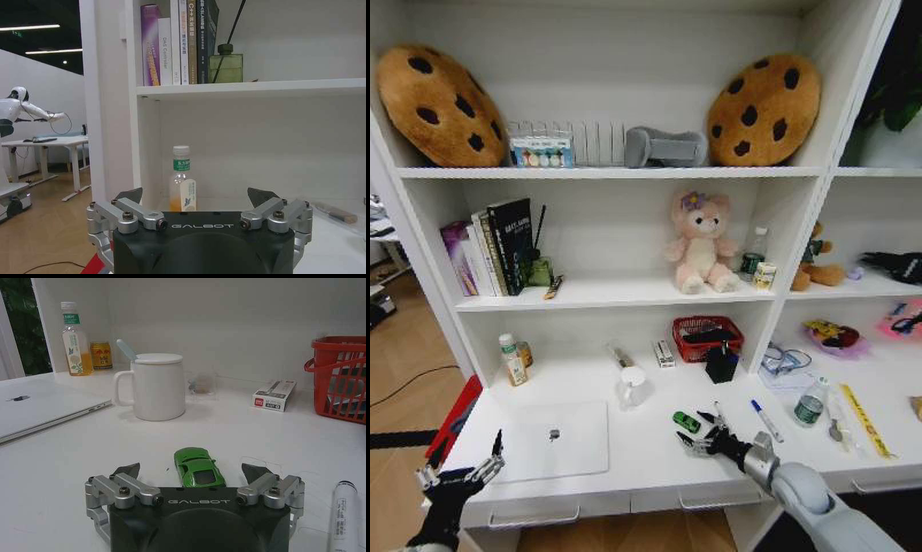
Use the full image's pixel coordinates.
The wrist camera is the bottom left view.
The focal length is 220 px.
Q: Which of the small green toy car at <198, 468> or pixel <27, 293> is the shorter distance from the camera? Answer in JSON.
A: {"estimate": "small green toy car at <198, 468>"}
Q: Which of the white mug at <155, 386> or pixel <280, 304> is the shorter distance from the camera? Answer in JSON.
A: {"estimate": "white mug at <155, 386>"}
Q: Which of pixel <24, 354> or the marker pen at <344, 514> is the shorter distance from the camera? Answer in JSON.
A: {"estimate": "marker pen at <344, 514>"}
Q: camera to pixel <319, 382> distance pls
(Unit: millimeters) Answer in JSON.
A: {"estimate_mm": 347}
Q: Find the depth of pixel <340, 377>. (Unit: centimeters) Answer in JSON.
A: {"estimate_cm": 32.2}
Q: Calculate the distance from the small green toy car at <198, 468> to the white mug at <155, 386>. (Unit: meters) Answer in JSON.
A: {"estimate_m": 0.171}
